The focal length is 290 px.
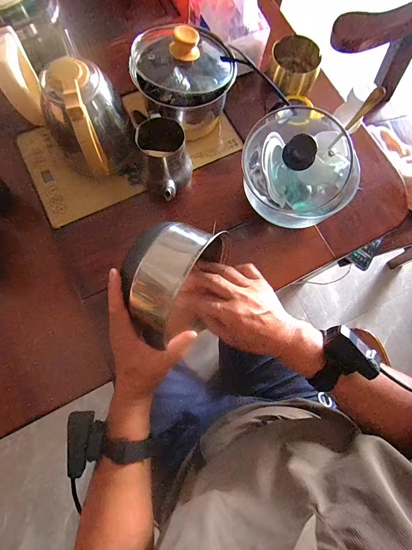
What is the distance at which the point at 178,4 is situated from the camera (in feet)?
1.915

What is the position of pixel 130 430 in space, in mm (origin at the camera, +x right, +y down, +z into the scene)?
(-94, 193, 364)

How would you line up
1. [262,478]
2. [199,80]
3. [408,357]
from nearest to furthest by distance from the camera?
[262,478] → [199,80] → [408,357]

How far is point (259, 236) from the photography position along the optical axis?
1.768 ft

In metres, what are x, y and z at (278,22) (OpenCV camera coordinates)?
(0.153, -0.530, 0.616)

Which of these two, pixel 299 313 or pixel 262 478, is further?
pixel 299 313

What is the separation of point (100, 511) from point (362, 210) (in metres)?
0.586

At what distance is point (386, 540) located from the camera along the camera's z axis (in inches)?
8.47

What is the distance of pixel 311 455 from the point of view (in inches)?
13.98

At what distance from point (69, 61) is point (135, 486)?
540 millimetres

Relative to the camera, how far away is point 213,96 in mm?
456

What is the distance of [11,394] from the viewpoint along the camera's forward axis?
0.431 metres

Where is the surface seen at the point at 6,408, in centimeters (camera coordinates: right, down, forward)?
(-28.6, 19.2, 42.1)

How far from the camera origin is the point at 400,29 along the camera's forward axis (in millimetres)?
677

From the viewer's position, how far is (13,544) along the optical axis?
0.894 meters

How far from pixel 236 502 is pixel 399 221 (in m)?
0.501

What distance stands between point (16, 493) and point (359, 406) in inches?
42.88

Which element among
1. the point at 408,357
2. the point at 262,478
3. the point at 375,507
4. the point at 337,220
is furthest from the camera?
the point at 408,357

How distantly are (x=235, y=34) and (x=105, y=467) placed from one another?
2.204 feet

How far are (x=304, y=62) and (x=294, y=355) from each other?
0.541 meters

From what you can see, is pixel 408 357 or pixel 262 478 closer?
pixel 262 478

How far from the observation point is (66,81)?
375 mm

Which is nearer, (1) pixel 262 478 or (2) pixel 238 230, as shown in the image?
(1) pixel 262 478
